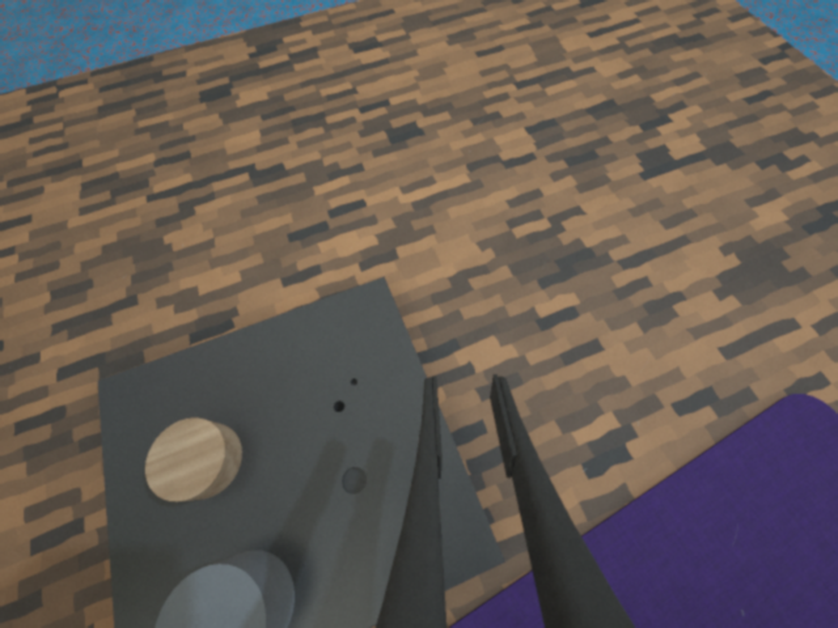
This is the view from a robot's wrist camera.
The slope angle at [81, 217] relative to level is 0°.
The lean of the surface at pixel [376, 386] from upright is 90°.
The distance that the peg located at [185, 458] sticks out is 0.7 inches.
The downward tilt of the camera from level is 67°.
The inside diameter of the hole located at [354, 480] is 0.5 inches.
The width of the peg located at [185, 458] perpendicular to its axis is 1.5 inches.
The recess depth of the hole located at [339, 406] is 0.4 inches.
